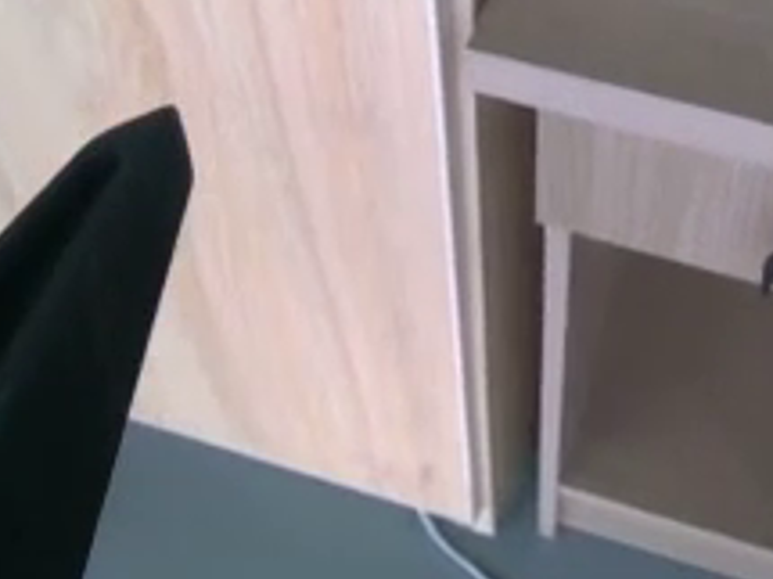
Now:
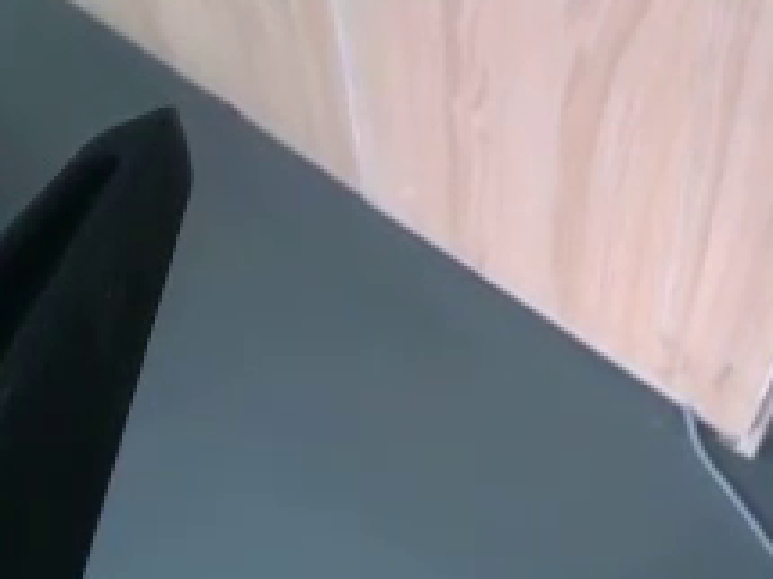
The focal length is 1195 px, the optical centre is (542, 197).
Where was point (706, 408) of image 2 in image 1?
[427, 503]
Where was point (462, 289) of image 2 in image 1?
[160, 438]
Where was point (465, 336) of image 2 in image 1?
[173, 488]
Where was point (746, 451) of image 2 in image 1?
[484, 530]
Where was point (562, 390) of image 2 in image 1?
[287, 517]
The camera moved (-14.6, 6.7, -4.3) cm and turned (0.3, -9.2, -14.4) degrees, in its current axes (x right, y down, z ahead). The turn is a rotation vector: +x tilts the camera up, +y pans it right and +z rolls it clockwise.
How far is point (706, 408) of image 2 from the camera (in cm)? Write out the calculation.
Same point in image 1: (427, 503)
Lens distortion: small
Corrected for the turn = (427, 503) rotated by (-0.3, 9.2, 14.4) degrees = (544, 493)
Disparity in x = 544 - 706 = -162 px
Pixels from centre = 544 - 542 = 2 px
Depth = (focal length * move right - pixels from centre * move ahead) / disparity = (1195 * (-14.6) - 2 * (-4.3)) / (-162) = (-17447 - (-8.6)) / (-162) = -17438.4 / (-162) = 107.6 cm
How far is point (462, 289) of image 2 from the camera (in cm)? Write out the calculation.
Same point in image 1: (160, 438)
Lens distortion: small
Corrected for the turn = (160, 438) rotated by (-0.3, 9.2, 14.4) degrees = (315, 359)
Disparity in x = 315 - 462 = -147 px
Pixels from centre = 315 - 542 = -227 px
Depth = (focal length * move right - pixels from centre * move ahead) / disparity = (1195 * (-14.6) - (-227) * (-4.3)) / (-147) = (-17447 - 976.1) / (-147) = -18423.1 / (-147) = 125.3 cm
